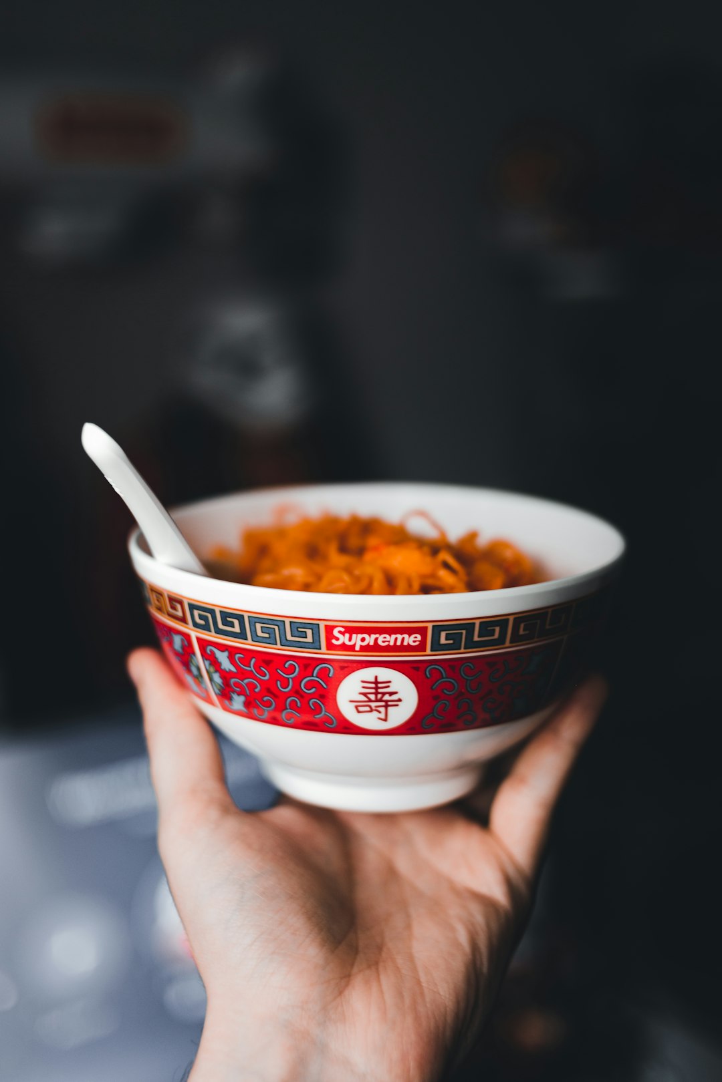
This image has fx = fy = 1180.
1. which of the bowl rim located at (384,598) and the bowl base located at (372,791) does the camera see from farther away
The bowl base.
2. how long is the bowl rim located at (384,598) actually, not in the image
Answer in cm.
16.7 centimeters.
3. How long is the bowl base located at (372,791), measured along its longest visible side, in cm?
7.7 centimeters.
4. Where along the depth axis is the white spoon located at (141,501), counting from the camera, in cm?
41.3 centimeters.
